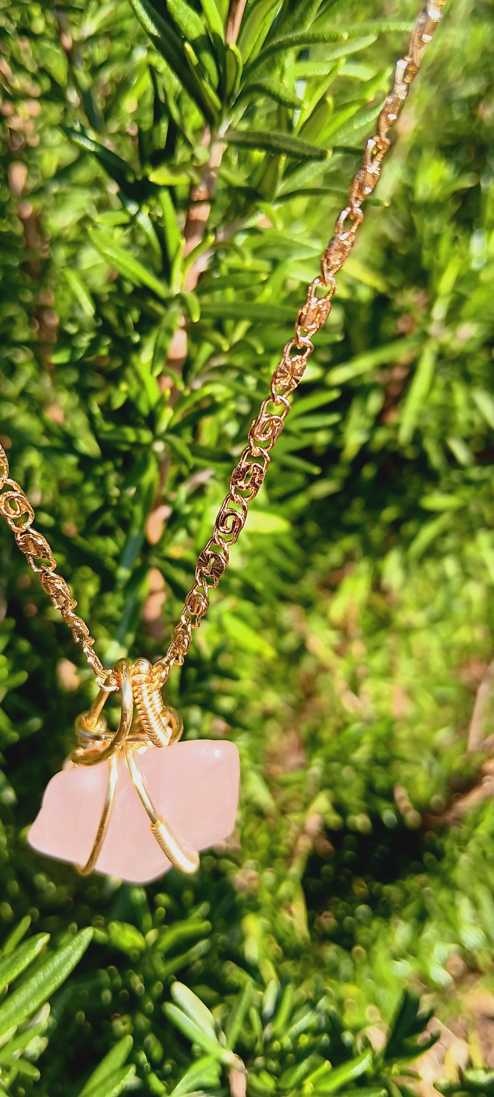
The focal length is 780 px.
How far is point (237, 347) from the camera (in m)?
0.208
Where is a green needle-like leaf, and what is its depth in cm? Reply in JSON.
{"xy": [276, 144], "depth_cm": 15.4}
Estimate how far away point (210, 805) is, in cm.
18.6
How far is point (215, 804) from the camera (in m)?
0.186
